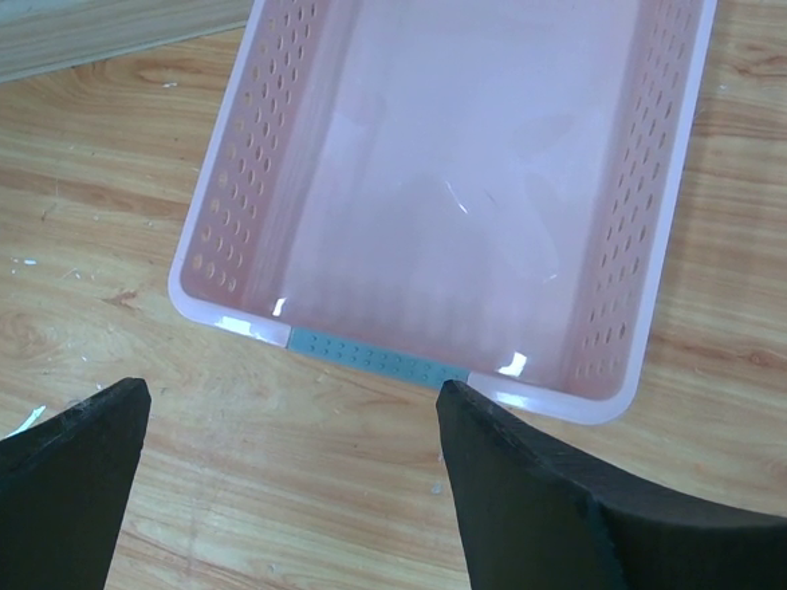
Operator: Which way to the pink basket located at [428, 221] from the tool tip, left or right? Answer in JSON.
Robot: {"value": "right"}
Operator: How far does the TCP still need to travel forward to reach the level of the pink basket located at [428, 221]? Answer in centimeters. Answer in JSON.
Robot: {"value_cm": 18.1}
